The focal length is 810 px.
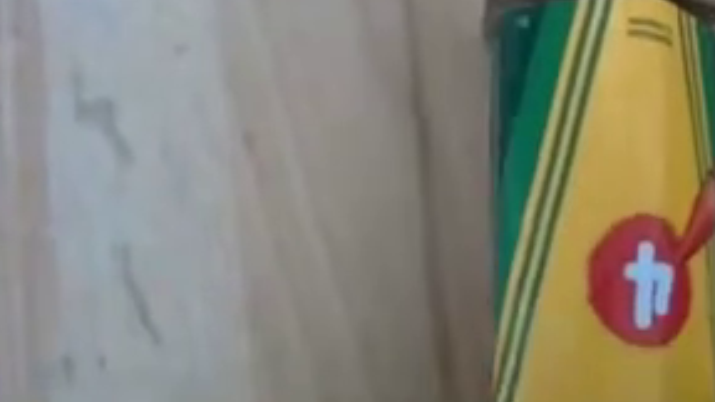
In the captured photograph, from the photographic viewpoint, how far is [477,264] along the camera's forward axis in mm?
105

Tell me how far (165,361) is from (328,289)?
2.2 cm

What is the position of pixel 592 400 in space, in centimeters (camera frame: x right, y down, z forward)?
(2.4, 2.1, 7.9)

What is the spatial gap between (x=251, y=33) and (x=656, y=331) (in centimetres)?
6.6

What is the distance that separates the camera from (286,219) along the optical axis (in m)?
0.109

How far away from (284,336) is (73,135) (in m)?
0.037

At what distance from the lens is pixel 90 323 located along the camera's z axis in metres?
0.108

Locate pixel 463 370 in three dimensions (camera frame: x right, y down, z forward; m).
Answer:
(0.014, 0.022, 0.103)

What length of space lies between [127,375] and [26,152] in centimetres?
3.1

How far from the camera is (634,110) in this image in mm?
83

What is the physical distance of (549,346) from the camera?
81mm

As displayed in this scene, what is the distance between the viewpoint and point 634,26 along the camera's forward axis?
0.084 meters

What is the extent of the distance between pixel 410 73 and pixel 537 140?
1.21 inches

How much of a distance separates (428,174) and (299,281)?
0.022 m

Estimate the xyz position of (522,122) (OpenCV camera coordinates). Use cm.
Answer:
(1.8, -0.8, 8.7)

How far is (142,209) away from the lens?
11.0 cm

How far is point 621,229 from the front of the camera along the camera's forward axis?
0.081 meters

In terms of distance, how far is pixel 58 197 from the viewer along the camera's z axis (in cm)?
11.1
